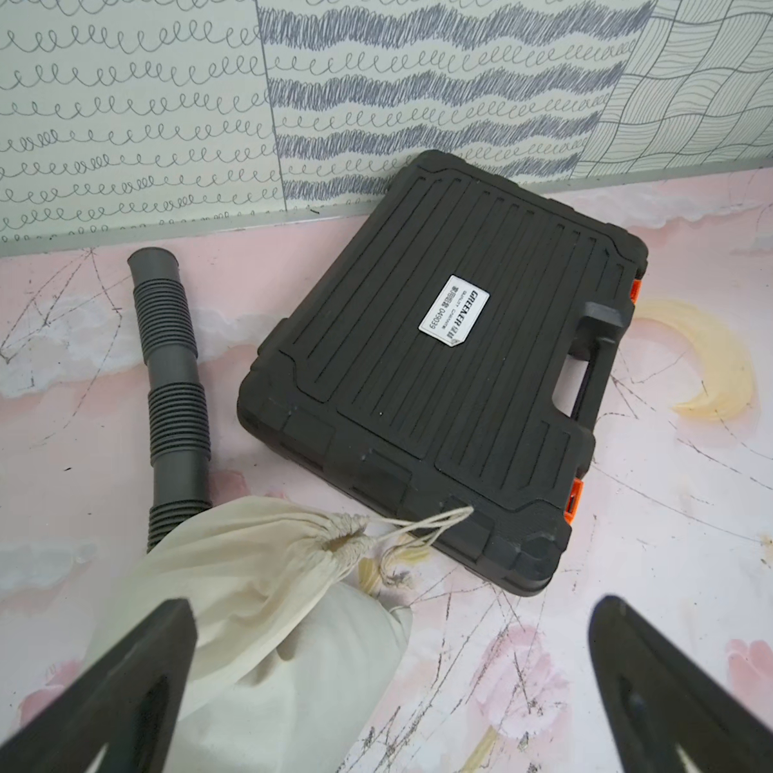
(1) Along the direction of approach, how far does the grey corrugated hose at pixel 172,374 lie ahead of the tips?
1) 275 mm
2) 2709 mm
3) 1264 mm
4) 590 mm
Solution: 1
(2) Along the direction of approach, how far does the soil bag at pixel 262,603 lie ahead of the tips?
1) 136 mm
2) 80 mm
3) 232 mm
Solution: 2
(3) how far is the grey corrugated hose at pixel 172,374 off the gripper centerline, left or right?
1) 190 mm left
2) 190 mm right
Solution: 1
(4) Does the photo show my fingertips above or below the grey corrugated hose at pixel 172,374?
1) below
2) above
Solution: 1
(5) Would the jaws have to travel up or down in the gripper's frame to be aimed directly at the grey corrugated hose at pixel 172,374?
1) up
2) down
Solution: 2
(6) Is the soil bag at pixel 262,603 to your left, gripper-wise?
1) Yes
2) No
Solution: 1
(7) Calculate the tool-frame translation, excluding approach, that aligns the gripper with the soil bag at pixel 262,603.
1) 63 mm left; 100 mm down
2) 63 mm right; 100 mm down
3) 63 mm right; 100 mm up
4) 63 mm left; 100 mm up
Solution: 1
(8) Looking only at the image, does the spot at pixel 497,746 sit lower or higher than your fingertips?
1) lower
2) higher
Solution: 1
